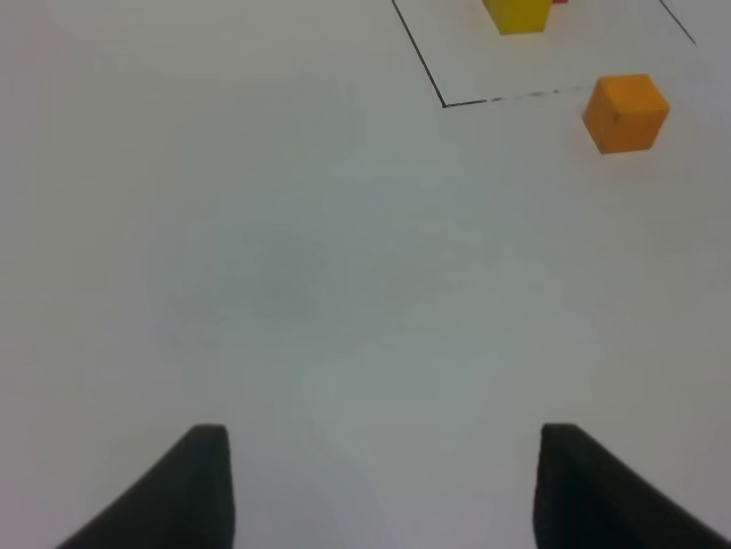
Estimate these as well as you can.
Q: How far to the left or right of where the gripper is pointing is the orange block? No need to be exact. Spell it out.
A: One hundred eighty-three millimetres to the right
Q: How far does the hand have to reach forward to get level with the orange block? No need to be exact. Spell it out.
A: Four hundred four millimetres
